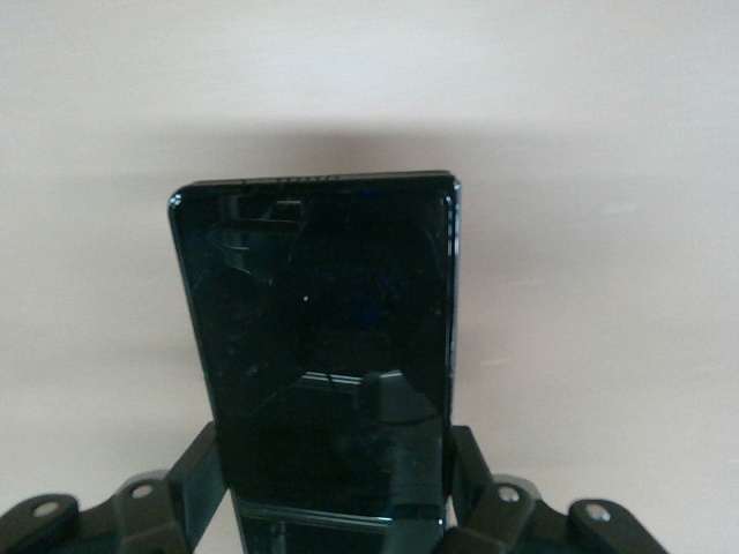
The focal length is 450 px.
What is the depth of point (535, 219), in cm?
20.2
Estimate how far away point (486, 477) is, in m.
0.118
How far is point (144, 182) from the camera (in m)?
0.193
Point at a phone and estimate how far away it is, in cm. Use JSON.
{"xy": [319, 279], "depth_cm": 11.2}
